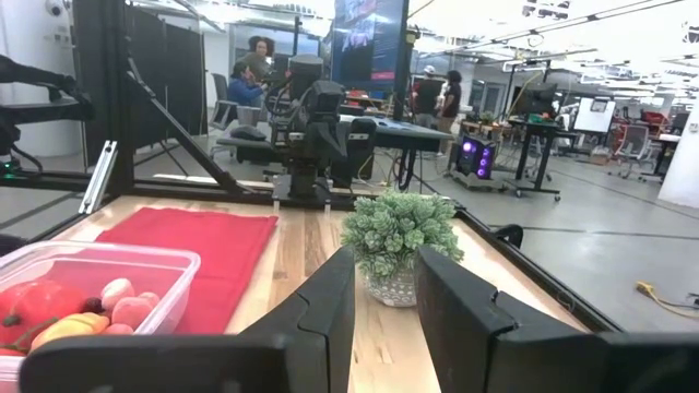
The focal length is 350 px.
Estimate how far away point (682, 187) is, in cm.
452.7
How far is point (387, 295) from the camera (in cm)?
42.1
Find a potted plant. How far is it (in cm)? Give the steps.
Position in the image: (399, 222)
Opposite edges: (391, 192), (414, 305)
Size in the image = √((414 - 391)² + (305 - 192)²) = 115 px
Real size ≈ 13.8 cm
Depth = focal length · real size / size in the image = 350 · 13.8 / 115 = 42.0 cm
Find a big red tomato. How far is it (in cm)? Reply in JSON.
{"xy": [37, 300], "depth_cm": 29.4}
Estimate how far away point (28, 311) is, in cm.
28.5
